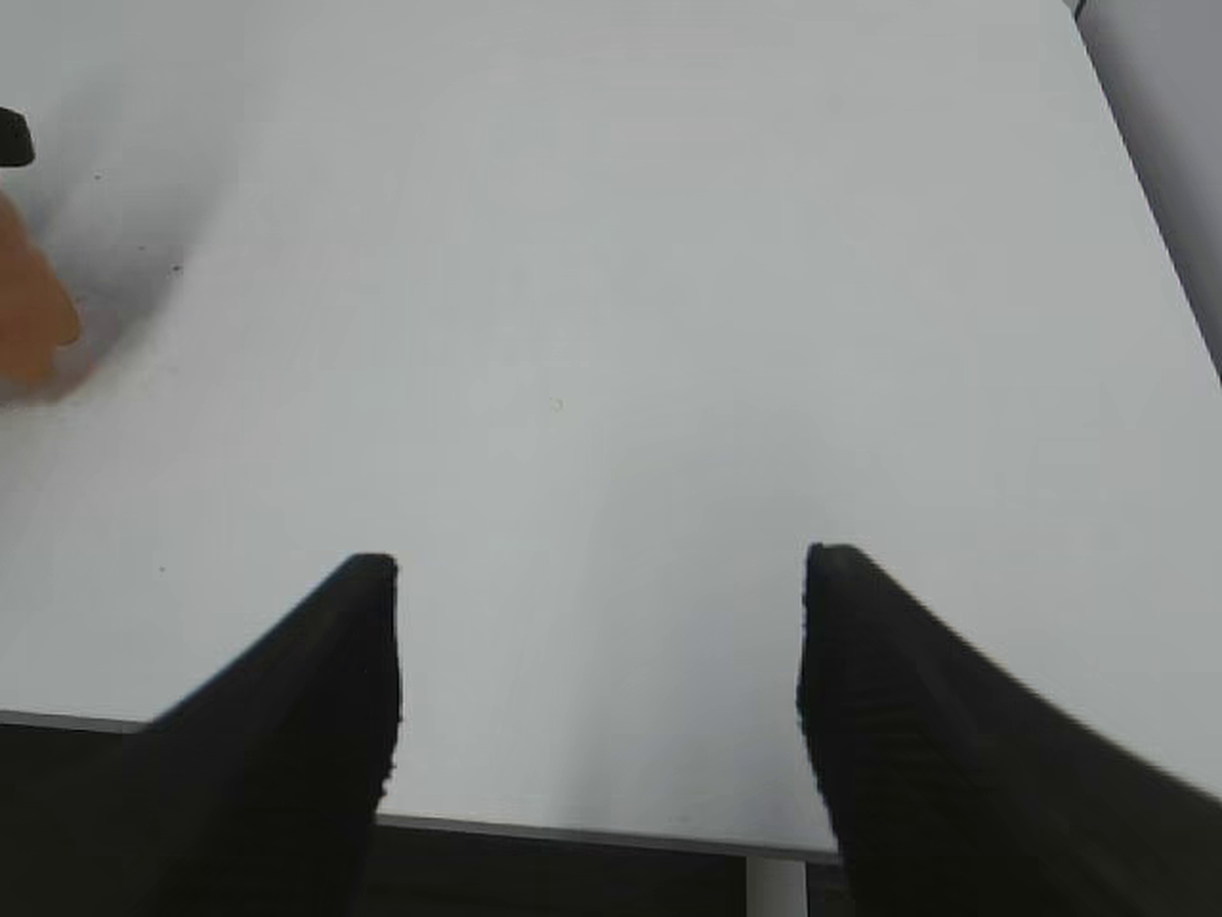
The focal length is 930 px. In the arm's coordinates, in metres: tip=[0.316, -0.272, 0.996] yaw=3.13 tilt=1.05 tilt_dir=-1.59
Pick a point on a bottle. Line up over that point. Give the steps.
Bottle: at (31, 308)
Going straight down, the gripper lands at: (583, 913)
Gap right in the picture ≈ -0.228 m
Gap up in the picture ≈ 0.220 m
Picture right, in the arm's axes = (cos(yaw), sin(yaw)) = (cos(3.13), sin(3.13)) = (-1.000, 0.012)
Picture up, in the arm's axes = (-sin(yaw), cos(yaw)) = (-0.012, -1.000)
Move = gap right × picture right + gap up × picture up = -0.228 × (-1.000, 0.012) + 0.220 × (-0.012, -1.000) = (0.225, -0.223) m
Goal = tip + move = (0.316, -0.272) + (0.225, -0.223) = (0.541, -0.495) m
Length of the move = √(0.225² + (-0.223)²) = 0.317 m
Lined up before moving (within 0.02 m)? 0.317 ≥ 0.02, so no
